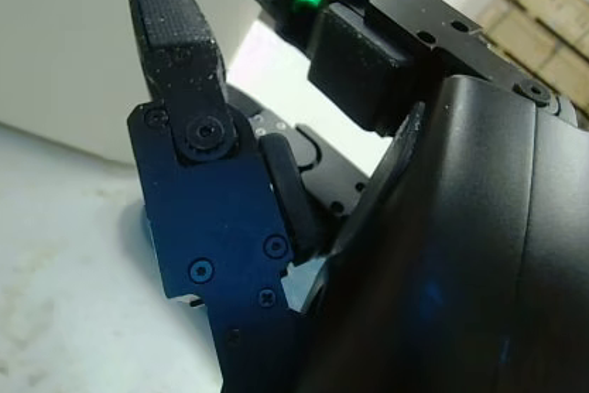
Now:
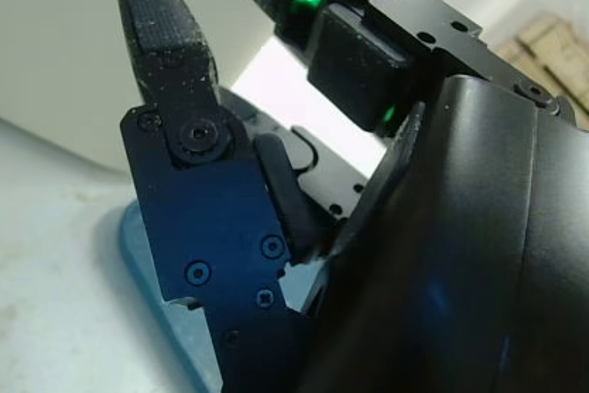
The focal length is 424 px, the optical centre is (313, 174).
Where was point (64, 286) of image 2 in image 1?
[97, 276]
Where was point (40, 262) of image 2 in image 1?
[71, 256]
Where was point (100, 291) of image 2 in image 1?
[133, 278]
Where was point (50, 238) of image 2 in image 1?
[76, 233]
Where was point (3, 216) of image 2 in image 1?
[28, 218]
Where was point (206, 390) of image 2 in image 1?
hidden
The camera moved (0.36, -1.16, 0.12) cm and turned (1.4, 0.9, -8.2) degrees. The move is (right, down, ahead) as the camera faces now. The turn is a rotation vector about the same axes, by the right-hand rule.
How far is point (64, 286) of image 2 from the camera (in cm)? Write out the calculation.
Same point in image 1: (97, 276)
Lens distortion: small
With the camera's turn undone = (97, 276) rotated by (-1.4, -0.9, 8.2) degrees = (74, 255)
Shift in y = 255 - 286 = -31 px
Pixels from centre = 255 - 174 = 81 px
Depth = (focal length × move down - pixels from centre × move ahead) / shift = (424 × (-1.16) - 81 × 0.12) / (-31) = (-491.84 - 9.72) / (-31) = -501.56 / (-31) = 16.2 cm
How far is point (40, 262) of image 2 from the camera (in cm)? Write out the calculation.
Same point in image 1: (71, 256)
Lens distortion: small
With the camera's turn undone = (71, 256) rotated by (-1.4, -0.9, 8.2) degrees = (51, 231)
Shift in y = 231 - 262 = -31 px
Pixels from centre = 231 - 174 = 57 px
Depth = (focal length × move down - pixels from centre × move ahead) / shift = (424 × (-1.16) - 57 × 0.12) / (-31) = (-491.84 - 6.84) / (-31) = -498.68 / (-31) = 16.1 cm
